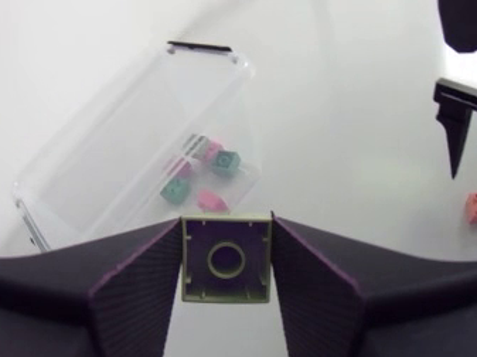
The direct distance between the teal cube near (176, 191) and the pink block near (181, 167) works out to 0.03 m.
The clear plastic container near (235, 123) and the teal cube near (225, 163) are 0.05 m apart.
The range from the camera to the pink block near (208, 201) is 0.37 m.
